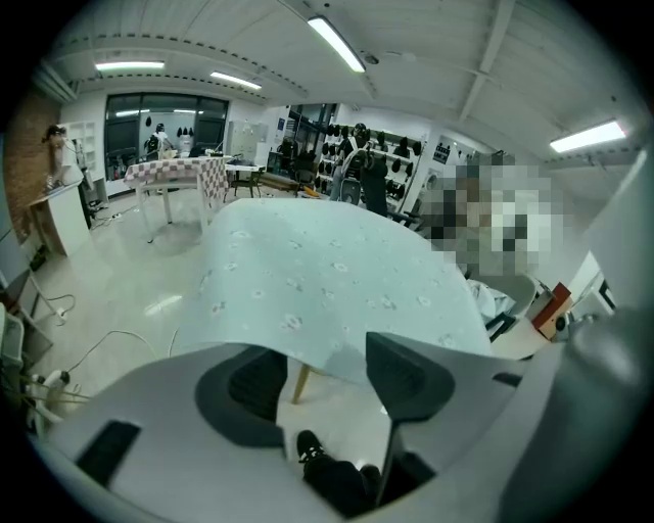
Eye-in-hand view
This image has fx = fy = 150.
- depth order pixel (362,133) vs pixel (445,325) - farther: Pixel (362,133).
- pixel (197,161) distance from lens: 2.9 ft.
- 3D distance between pixel (445,325) and pixel (404,159): 10.2 ft.
- pixel (254,170) z distance from camera: 6.9 ft.
- pixel (396,181) camera range: 8.4 ft.
- estimated depth of pixel (404,159): 7.6 ft.
- depth to pixel (396,273): 0.9 ft.
